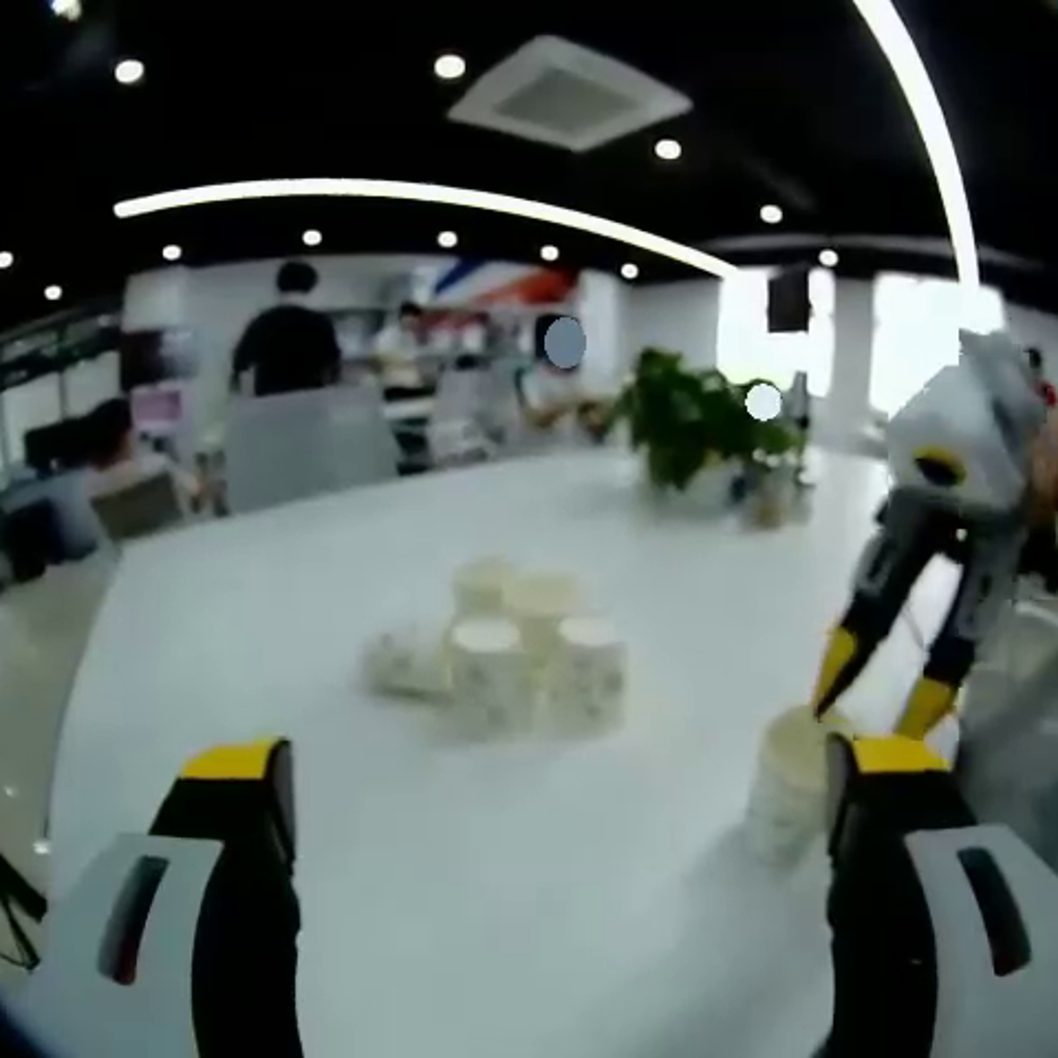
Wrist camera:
If this photo were printed mirror-reversed across a two-page spread, which page would the potted plant at (688, 419) be on, right or left?
left
For an arm entering from the left edge of the camera's view, which of the potted plant at (688, 419) or the white paper cup at (492, 695) is first in line?
the white paper cup
Using a depth slice that isolates whichever of the potted plant at (688, 419) and the white paper cup at (492, 695) is nearer, would the slice exclude the white paper cup at (492, 695)?
no
